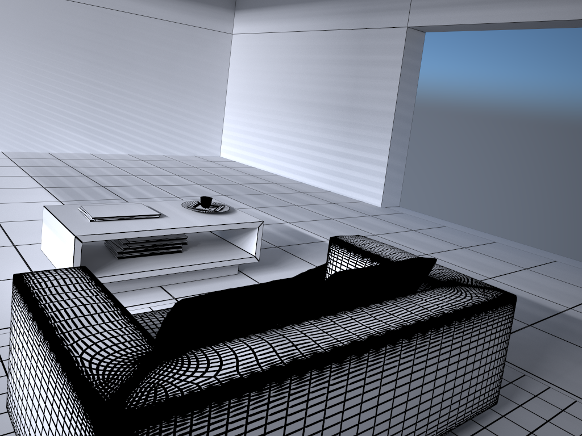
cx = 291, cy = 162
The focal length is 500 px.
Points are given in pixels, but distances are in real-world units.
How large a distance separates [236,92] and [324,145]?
2478mm

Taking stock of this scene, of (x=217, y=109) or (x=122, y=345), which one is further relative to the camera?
(x=217, y=109)

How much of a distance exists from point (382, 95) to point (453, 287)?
4508mm

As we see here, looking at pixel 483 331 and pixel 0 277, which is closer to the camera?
pixel 483 331

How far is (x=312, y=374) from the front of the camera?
1.30 metres

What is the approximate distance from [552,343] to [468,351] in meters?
1.43

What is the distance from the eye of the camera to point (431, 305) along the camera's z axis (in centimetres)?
177

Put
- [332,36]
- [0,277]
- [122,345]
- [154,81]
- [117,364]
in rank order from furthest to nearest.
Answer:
[154,81], [332,36], [0,277], [122,345], [117,364]

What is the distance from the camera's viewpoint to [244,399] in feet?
3.83

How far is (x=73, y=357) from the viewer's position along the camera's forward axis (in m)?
1.18

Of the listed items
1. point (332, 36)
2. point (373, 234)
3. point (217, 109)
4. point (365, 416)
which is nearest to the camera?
point (365, 416)

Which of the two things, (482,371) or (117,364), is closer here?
(117,364)

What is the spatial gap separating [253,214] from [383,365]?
3.68 meters

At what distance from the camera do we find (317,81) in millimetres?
7201

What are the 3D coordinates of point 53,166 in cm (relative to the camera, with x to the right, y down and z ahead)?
(-304, 5, 640)

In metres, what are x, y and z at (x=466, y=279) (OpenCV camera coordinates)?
(0.74, 0.49, 2.10)

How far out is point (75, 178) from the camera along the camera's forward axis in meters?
5.81

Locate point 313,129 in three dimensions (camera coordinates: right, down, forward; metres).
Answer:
(0.33, -0.47, 7.26)

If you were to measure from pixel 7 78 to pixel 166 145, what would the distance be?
2.58m

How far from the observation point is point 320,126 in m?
7.15

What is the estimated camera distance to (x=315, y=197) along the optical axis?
639 centimetres

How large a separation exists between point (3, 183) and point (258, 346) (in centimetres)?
478

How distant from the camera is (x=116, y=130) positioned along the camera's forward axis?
7.95 m
